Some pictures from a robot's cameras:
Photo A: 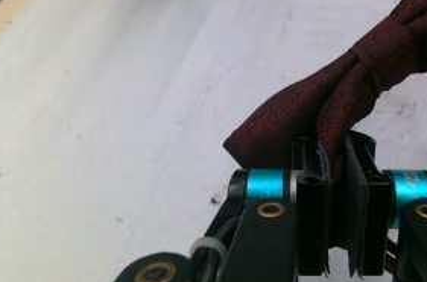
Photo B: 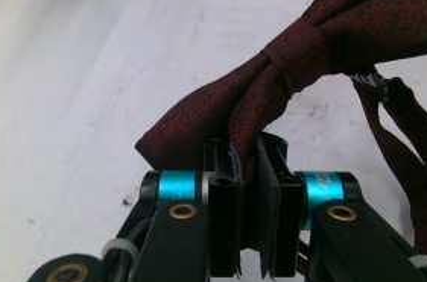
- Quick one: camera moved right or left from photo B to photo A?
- Left.
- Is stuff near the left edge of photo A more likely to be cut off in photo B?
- Yes.
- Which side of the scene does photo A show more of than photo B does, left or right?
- Left.
